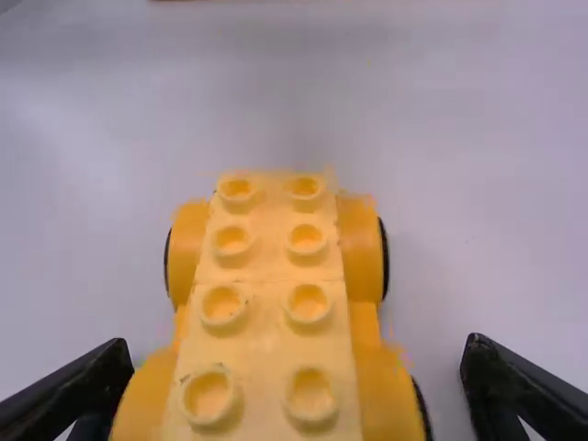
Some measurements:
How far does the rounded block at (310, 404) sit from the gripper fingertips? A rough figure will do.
4 centimetres
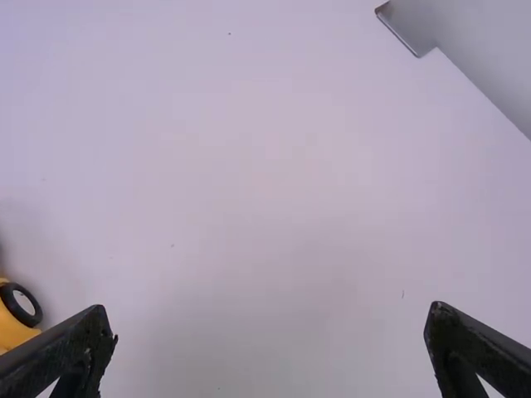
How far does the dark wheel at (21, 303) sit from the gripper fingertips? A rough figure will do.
15 centimetres
